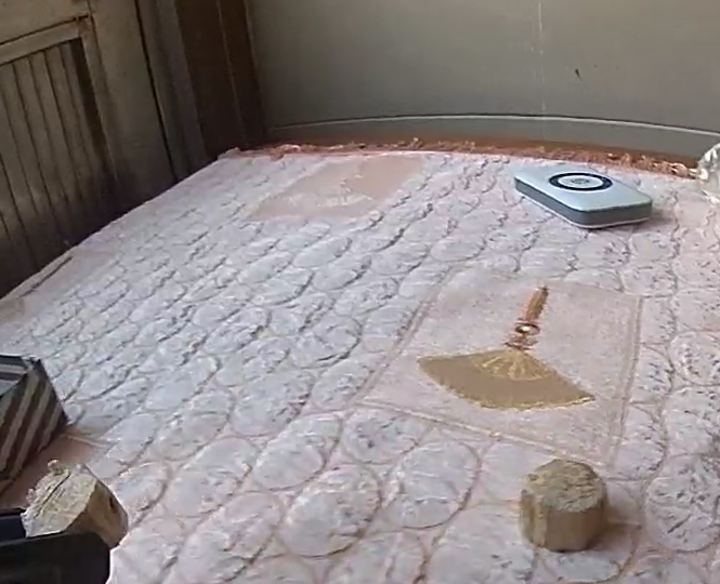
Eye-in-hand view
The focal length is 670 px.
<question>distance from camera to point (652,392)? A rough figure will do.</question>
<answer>Roughly 25 cm.</answer>
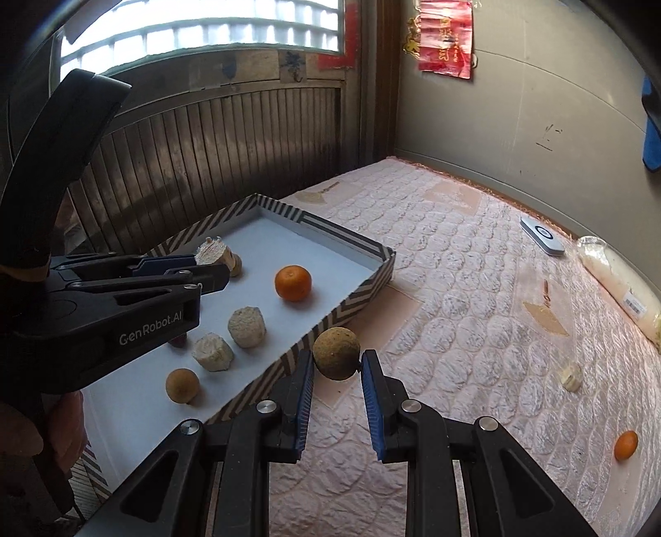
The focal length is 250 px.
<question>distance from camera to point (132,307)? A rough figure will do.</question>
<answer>Roughly 7 cm.</answer>
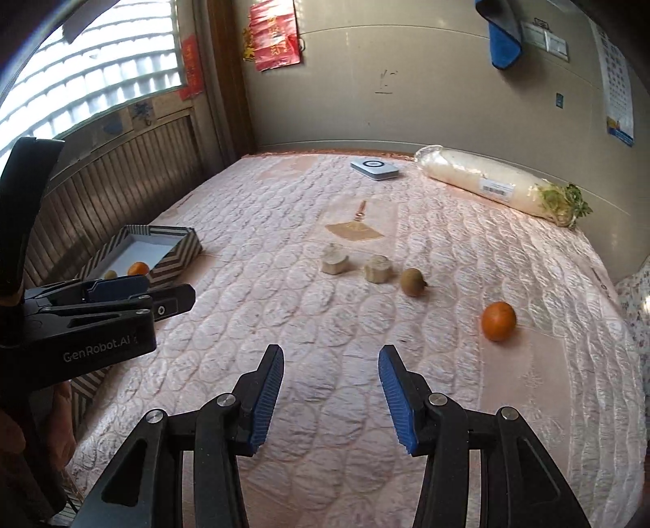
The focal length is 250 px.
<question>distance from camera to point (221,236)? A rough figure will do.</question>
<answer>Roughly 33 cm.</answer>
